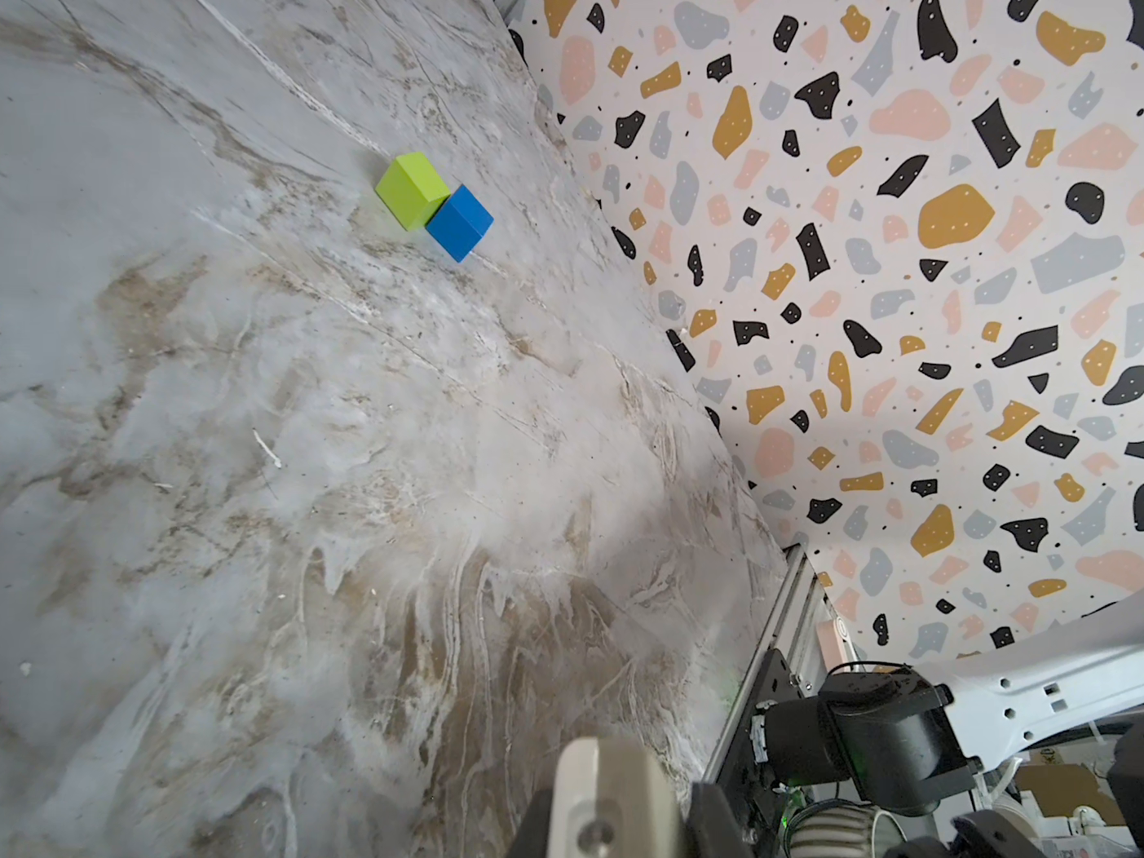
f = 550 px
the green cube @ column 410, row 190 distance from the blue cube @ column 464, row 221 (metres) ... 0.038
